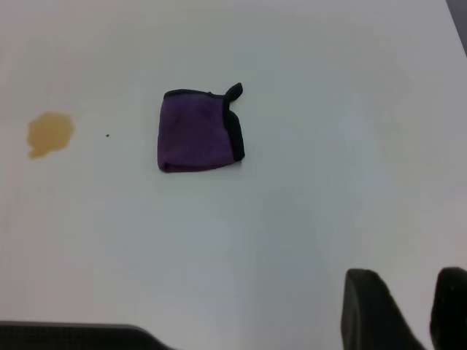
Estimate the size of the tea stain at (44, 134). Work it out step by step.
Real span ≈ 6.1 cm
Edges: (27, 141), (72, 123)
Span in the image = √((72 - 27)² + (141 - 123)²) = 48 px
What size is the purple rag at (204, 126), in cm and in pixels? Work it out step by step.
Real span ≈ 10.6 cm
Edges: (159, 128), (239, 126)
Span in the image = √((239 - 159)² + (128 - 126)²) = 80 px
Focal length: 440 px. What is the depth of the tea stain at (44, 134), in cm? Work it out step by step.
Depth = focal length · real span / span in the image = 440 · 6.1 / 48 = 55.9 cm
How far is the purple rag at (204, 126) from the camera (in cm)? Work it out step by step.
Depth = focal length · real span / span in the image = 440 · 10.6 / 80 = 58.3 cm
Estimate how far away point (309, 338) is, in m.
0.46
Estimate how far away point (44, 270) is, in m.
0.49
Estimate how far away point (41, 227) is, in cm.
52.0
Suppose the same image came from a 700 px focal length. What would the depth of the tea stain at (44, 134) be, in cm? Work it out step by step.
Depth = focal length · real span / span in the image = 700 · 6.1 / 48 = 89.0 cm
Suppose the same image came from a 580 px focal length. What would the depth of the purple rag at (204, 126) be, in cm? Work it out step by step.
Depth = focal length · real span / span in the image = 580 · 10.6 / 80 = 76.8 cm
